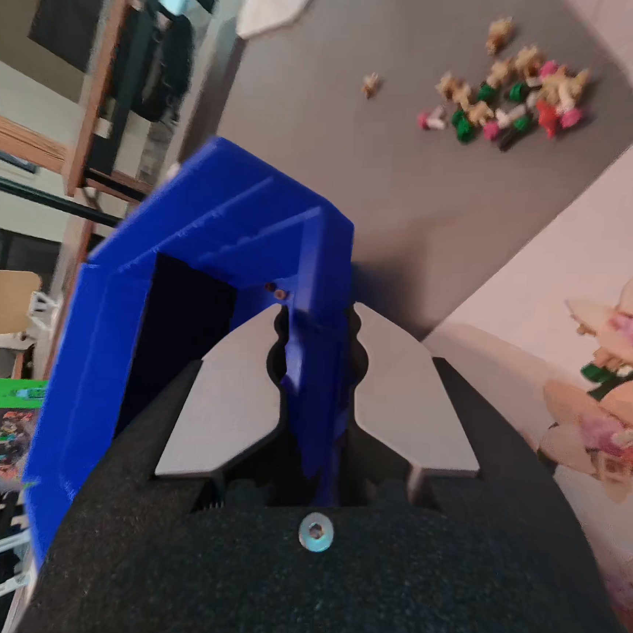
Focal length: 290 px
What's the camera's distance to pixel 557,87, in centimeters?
About 12.6 cm.
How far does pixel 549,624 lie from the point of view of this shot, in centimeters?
3.8 cm or so.
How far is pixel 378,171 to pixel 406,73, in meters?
My estimate is 0.063 m.
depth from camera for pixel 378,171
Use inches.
It's roughly 7.7 in from the lens.
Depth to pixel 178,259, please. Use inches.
Approximately 9.3 in.
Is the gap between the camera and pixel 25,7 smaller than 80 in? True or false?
False.
